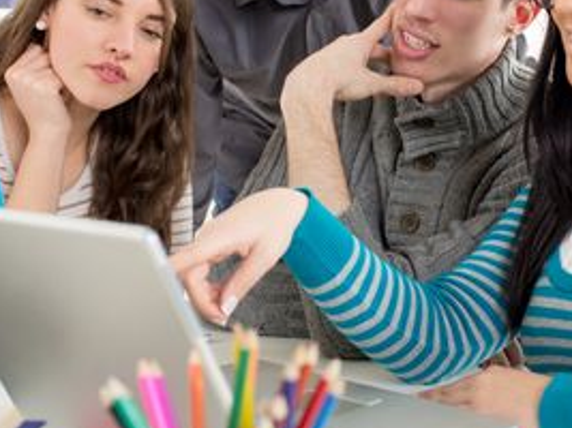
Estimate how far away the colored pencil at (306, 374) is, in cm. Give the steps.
Edges: (301, 346), (301, 405)
Actual size parallel to the image plane ≈ 3.1 cm
Size in pixels = 405 − 346 = 59 px
Focal length ≈ 1070 px
Distance = focal length × actual size ÷ size in pixels = 1070 × 3.1 ÷ 59 = 56.2 cm
